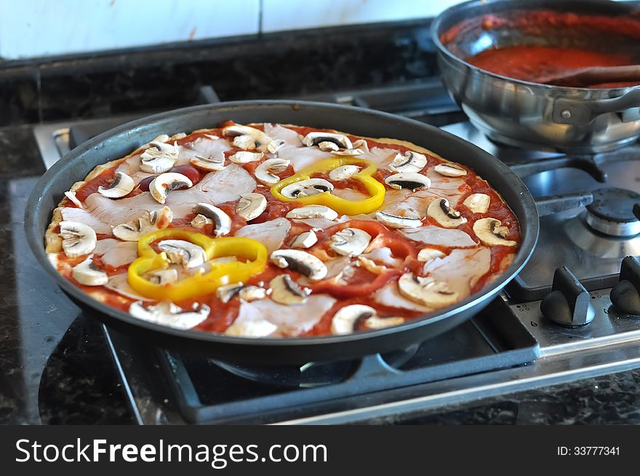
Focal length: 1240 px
Compare the real-world size of the pan rim located at (279, 343) and the yellow bell pepper ring located at (200, 276). Which is larger?
The pan rim.

Guess how far the sliced ham located at (279, 317) is from the lens.
28.7 inches.

Need the sliced mushroom located at (170, 314)'s length.
1.8 inches.

How long is the pizza located at (281, 230), as best you can tell?
11.9 inches.

In this picture, how far from the camera is the pan rim located at (279, 343)?
26.5 inches.

So how far away from us is the yellow bell pepper ring located at (200, 276) in this picture?
29.3 inches.

